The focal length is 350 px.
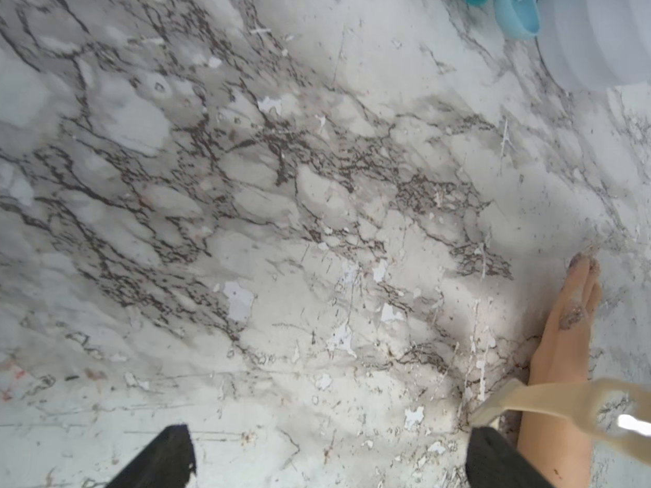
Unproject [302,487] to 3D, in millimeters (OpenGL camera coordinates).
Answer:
(-11, -111, -172)

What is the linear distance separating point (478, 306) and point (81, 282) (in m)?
0.23

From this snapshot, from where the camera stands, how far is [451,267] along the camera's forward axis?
23.1 cm

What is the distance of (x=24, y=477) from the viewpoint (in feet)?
0.40

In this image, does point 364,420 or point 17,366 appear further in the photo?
point 364,420

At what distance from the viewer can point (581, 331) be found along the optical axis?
246 mm

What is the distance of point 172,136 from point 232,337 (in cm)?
8.7

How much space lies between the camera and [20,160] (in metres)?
0.12

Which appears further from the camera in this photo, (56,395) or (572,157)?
(572,157)

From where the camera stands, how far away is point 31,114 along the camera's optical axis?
0.13 m

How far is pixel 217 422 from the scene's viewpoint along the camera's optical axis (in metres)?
0.15

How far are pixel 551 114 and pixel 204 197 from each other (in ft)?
1.00

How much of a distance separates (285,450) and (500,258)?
0.19m

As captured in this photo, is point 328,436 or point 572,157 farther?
point 572,157

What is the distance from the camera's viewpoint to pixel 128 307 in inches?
5.50

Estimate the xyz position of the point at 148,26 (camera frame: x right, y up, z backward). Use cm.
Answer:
(-7.5, 8.7, -14.8)

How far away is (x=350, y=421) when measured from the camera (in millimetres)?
187

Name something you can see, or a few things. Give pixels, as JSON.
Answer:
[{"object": "strap", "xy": [573, 400]}]
